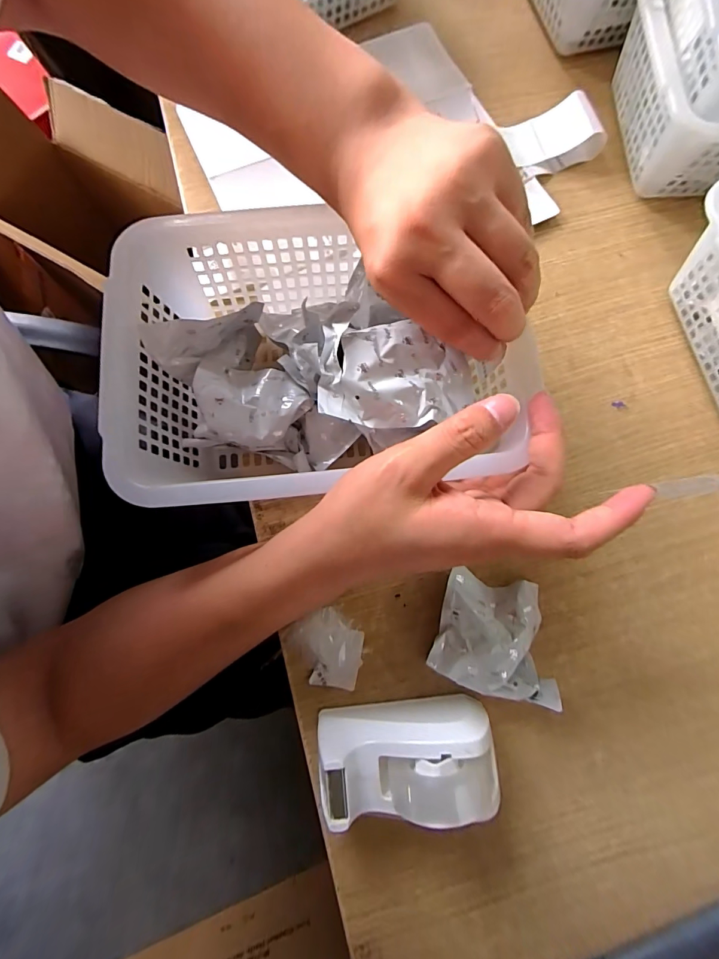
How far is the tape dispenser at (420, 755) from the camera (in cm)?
23.9
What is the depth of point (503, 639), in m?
0.261
